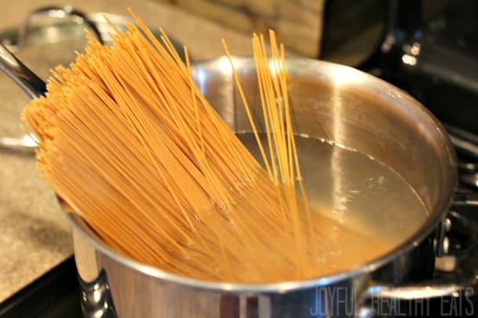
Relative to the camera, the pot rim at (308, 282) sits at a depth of 63.5 cm.
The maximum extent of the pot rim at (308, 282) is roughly 22.5 cm.
